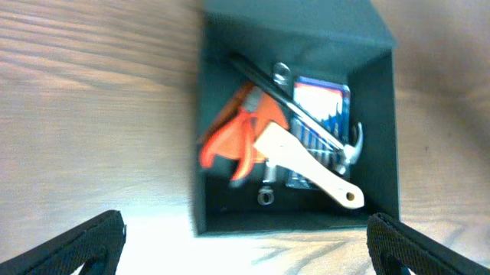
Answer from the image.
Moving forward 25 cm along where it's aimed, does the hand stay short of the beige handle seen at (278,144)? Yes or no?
No.
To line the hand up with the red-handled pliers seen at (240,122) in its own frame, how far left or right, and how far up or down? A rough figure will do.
Left 1 cm / down 3 cm.
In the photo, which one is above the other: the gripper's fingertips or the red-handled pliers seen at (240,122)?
The red-handled pliers seen at (240,122).
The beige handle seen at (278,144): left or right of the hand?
Right.
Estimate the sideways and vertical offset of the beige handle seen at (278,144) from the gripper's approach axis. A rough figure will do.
Right 3 cm / down 5 cm.
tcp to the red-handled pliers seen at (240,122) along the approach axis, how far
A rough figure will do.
17 cm.
